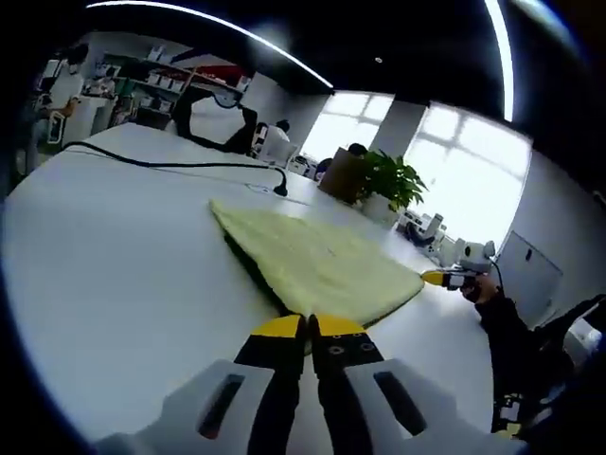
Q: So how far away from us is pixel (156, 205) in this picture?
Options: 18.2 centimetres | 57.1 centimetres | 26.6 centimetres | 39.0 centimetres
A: 18.2 centimetres
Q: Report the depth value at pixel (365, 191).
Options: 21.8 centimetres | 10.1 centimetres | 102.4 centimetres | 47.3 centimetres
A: 102.4 centimetres
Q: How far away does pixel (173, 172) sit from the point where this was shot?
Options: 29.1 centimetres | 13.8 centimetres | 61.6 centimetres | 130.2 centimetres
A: 29.1 centimetres
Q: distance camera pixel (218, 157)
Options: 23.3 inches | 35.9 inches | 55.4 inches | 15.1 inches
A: 23.3 inches
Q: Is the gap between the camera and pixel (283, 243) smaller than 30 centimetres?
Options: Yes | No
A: Yes
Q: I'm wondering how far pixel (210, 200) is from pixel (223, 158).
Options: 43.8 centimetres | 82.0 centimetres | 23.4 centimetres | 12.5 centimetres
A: 43.8 centimetres
